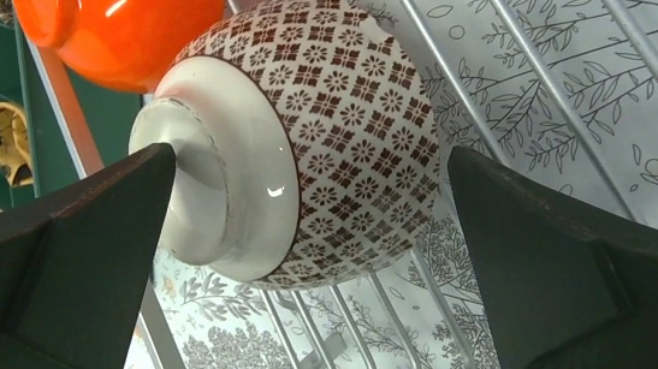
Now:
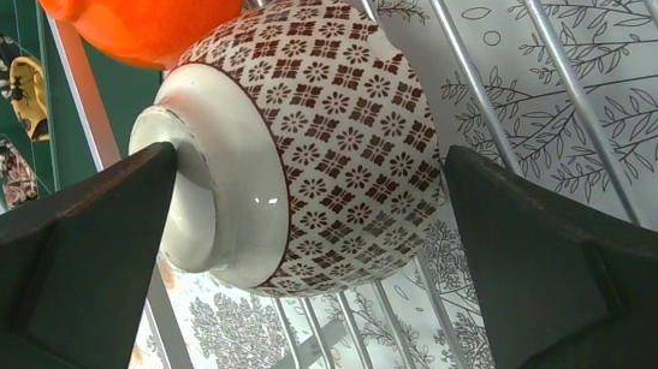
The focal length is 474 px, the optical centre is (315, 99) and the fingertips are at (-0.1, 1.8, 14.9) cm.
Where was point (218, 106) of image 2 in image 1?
[221, 91]
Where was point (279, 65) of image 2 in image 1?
[279, 49]
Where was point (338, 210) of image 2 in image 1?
[346, 185]
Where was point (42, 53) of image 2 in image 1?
[24, 92]
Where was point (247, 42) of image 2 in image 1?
[245, 32]
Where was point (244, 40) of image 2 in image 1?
[242, 31]
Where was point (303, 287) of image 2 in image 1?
[315, 272]
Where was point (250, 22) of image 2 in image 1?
[245, 16]
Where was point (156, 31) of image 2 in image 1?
[140, 54]
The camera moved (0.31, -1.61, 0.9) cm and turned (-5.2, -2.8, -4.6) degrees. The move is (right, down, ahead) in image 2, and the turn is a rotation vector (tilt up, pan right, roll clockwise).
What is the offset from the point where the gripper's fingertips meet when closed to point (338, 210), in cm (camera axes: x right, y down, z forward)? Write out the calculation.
In image 1: (346, 185)
Lens distortion: small
Without the rotation = (346, 185) rotated by (5.2, 2.8, 4.6) degrees = (364, 145)
Parallax in y = 145 - 210 = -65 px
Pixels from centre = 145 - 99 = 46 px
Depth = (focal length * move down - pixels from centre * move ahead) / parallax = (474 * (-1.61) - 46 * 0.9) / (-65) = (-763.14 - 41.4) / (-65) = -804.54 / (-65) = 12.4 cm
Right of the camera = (x - centre x) * depth / focal length = (338 - 315) * 12.4 / 474 = 0.6 cm
Down from the camera = (y - centre y) * depth / focal length = (210 - 99) * 12.4 / 474 = 2.9 cm
From the fingertips = (right, down, depth) - fingertips = (0.6, 2.9, 12.4) - (-0.1, 1.8, 14.9) = (0.7, 1.1, -2.5) cm
If I closed now, would that point be between the fingertips? maybe
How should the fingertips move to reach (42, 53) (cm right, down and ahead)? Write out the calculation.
In image 1: (24, 92)
Lens distortion: small
Without the rotation = (24, 92) rotated by (5.2, 2.8, 4.6) degrees = (56, 28)
Parallax in y = 28 - 53 = -25 px
Pixels from centre = 28 - 99 = -71 px
Depth = (focal length * move down - pixels from centre * move ahead) / parallax = (474 * (-1.61) - (-71) * 0.9) / (-25) = (-763.14 - (-63.9)) / (-25) = -699.24 / (-25) = 28.0 cm
Right of the camera ≈ -16.3 cm
Down from the camera ≈ -2.7 cm
From the fingertips = (right, down, depth) - fingertips = (-16.3, -2.7, 28.0) - (-0.1, 1.8, 14.9) = (-16.2, -4.5, 13.1) cm
If I closed now, would that point be between the fingertips? no
